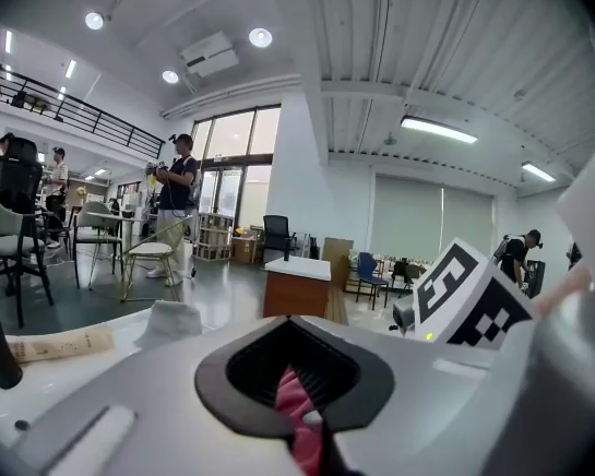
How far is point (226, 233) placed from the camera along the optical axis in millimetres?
3110

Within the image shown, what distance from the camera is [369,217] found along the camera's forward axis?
3.37 m

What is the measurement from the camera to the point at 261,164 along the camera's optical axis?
4.11 meters

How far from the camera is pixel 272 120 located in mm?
4087

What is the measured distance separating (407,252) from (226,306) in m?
3.69

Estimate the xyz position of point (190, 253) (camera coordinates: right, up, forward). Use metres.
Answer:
(-2.176, -0.333, 2.977)

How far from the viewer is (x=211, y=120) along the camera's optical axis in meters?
4.51

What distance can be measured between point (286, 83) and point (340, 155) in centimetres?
250.1

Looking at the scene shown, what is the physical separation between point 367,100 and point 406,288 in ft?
11.65

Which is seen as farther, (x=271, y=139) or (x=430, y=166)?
(x=271, y=139)

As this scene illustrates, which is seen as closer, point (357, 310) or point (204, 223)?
point (357, 310)

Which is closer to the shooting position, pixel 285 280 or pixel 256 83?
pixel 285 280

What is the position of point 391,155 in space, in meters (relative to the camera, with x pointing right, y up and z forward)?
(2.049, 1.767, 3.109)

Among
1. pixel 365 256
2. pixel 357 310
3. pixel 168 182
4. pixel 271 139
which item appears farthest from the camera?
pixel 271 139

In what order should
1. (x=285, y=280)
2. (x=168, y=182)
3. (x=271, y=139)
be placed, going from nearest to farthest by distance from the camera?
(x=285, y=280), (x=168, y=182), (x=271, y=139)

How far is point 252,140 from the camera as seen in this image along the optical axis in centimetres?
420.6

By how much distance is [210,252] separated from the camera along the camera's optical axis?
9.071 ft

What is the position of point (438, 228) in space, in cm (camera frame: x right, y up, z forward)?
(324.8, 20.0, 319.6)

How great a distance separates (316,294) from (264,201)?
3.55 metres

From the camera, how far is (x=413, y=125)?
1613 millimetres

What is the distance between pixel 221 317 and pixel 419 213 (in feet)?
13.60

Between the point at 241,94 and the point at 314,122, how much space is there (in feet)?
11.53

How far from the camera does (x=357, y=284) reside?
3174 mm
